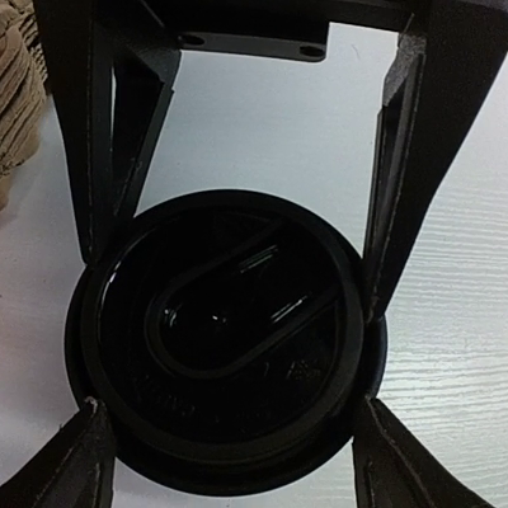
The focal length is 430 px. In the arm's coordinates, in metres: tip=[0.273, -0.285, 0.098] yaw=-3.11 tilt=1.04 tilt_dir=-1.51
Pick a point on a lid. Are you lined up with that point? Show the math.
Lid: pixel (224, 337)
Going straight down, the gripper lands at: (235, 424)
Offset right in the image ≈ -0.003 m
Offset up in the image ≈ 0.023 m
Image right, in the arm's axes = (cos(yaw), sin(yaw)) = (cos(-3.11), sin(-3.11)) = (-1.000, -0.032)
Image up, in the arm's axes = (-sin(yaw), cos(yaw)) = (0.032, -1.000)
Move = offset right × image right + offset up × image up = -0.003 × (-1.000, -0.032) + 0.023 × (0.032, -1.000) = (0.004, -0.023) m
Target = tip + move = (0.273, -0.285) + (0.004, -0.023) = (0.277, -0.308) m
Length of the move = √(0.004² + (-0.023)²) = 0.023 m
Lined up (within 0.02 m)? 0.023 ≥ 0.02, so no
